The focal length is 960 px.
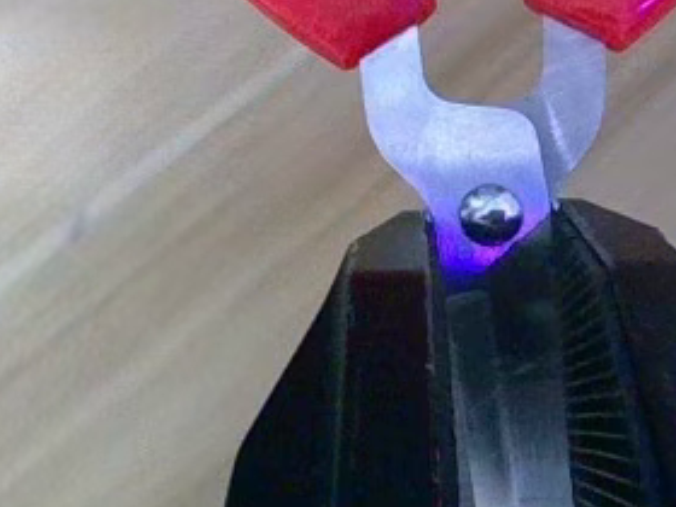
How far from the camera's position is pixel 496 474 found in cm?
9.4

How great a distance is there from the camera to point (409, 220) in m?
0.097

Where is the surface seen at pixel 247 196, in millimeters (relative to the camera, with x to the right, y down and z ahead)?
(-17, -11, 179)

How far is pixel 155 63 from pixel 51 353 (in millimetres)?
59

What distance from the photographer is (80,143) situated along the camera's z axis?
185 millimetres

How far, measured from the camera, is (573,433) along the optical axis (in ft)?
0.283

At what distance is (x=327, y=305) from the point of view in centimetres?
8.4

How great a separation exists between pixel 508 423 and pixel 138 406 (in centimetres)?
9.2

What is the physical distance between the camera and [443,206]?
0.096 meters

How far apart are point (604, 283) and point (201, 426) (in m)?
0.103

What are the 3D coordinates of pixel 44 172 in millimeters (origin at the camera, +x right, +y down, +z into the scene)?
(-56, -16, 184)

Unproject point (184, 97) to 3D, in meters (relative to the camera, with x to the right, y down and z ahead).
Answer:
(-0.030, -0.031, 0.187)

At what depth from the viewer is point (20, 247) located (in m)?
0.180

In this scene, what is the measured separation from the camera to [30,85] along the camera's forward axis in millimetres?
190

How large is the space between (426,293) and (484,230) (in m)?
0.015

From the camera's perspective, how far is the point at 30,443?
170 mm
